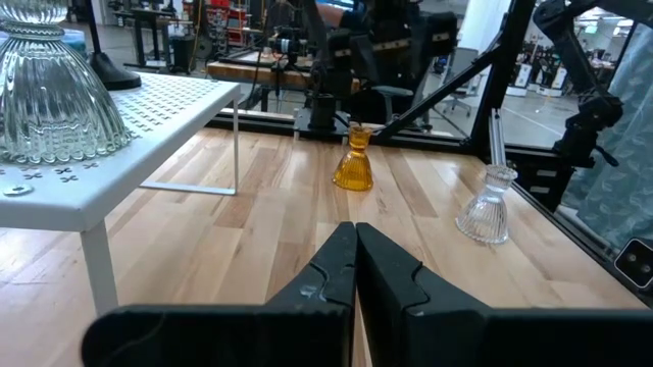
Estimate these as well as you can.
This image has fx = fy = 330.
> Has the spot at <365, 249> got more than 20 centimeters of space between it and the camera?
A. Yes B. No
B
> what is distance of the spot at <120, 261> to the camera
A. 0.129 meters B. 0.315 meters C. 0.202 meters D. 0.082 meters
B
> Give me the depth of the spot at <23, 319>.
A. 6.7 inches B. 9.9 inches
B
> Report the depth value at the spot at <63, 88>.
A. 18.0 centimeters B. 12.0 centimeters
A
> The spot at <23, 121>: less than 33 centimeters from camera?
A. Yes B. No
A
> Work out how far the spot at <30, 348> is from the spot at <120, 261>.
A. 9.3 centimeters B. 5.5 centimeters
A
